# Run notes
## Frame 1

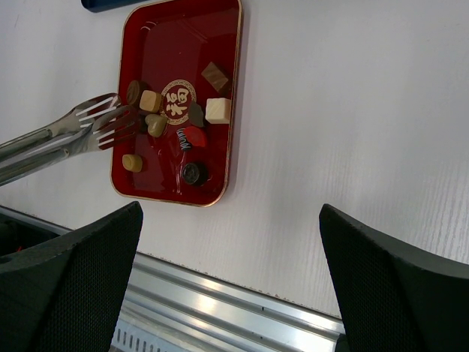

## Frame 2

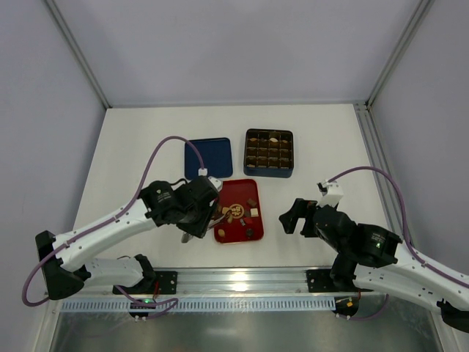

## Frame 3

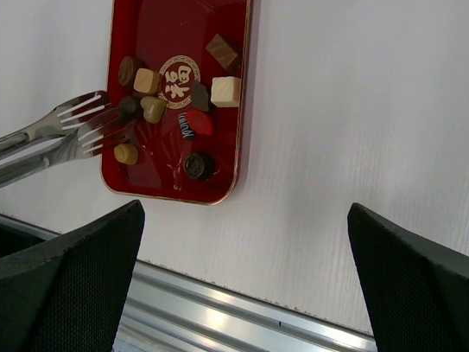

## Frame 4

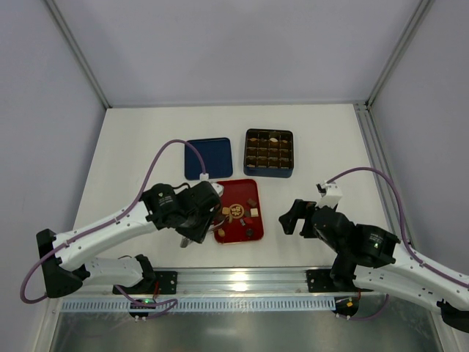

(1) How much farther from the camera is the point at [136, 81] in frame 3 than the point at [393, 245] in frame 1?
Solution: 26.9cm
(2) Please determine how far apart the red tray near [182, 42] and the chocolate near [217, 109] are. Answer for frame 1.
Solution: 11.3cm
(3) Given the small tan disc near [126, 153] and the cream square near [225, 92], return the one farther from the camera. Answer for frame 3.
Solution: The small tan disc
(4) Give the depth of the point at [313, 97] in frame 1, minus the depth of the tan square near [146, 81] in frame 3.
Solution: -6.6cm
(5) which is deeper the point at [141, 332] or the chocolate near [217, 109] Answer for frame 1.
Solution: The point at [141, 332]
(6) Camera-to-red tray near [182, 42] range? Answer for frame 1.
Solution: 36.0cm
